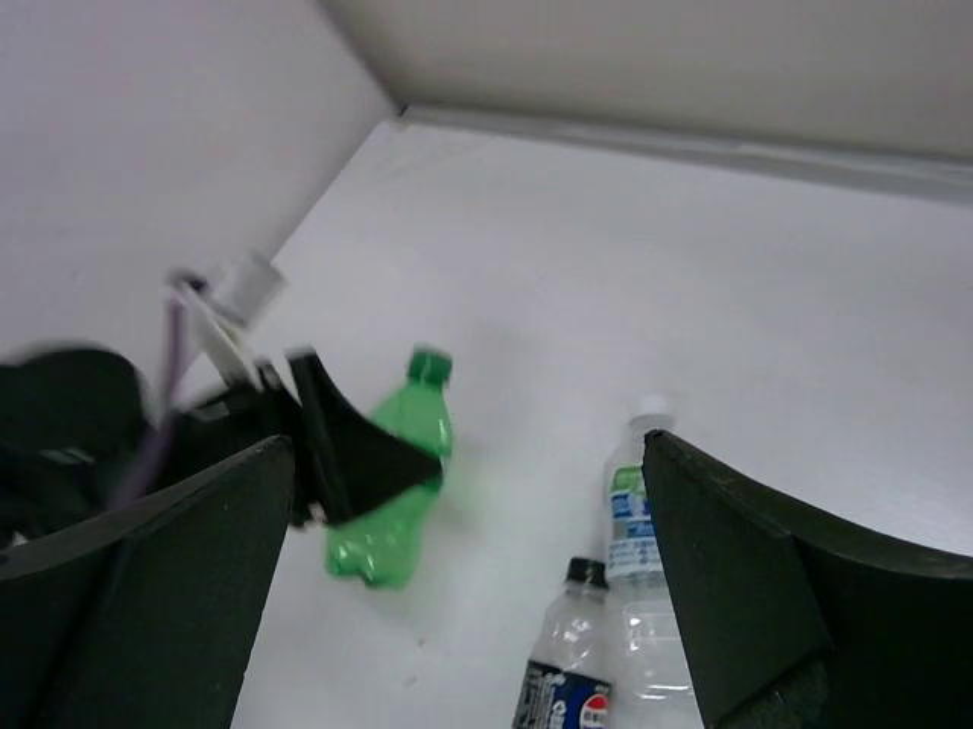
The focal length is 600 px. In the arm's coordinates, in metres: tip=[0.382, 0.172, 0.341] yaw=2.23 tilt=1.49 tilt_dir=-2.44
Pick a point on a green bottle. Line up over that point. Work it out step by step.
Green bottle: pixel (386, 535)
Where the gripper would land: (692, 651)
Gap right in the image: about -0.150 m
Gap up in the image: about 0.058 m
Image right, in the arm's axes = (cos(yaw), sin(yaw)) = (cos(2.23), sin(2.23)) = (-0.612, 0.790)
Image up, in the arm's axes = (-sin(yaw), cos(yaw)) = (-0.790, -0.612)
Move = gap right * image right + gap up * image up = -0.150 * (-0.612, 0.790) + 0.058 * (-0.790, -0.612) = (0.046, -0.154) m
New position = tip + move = (0.382, 0.172) + (0.046, -0.154) = (0.428, 0.018) m
Length of the move = sqrt(0.046^2 + (-0.154)^2) = 0.161 m
Lined up to begin with (within 0.02 m)? 0.161 >= 0.02, so no
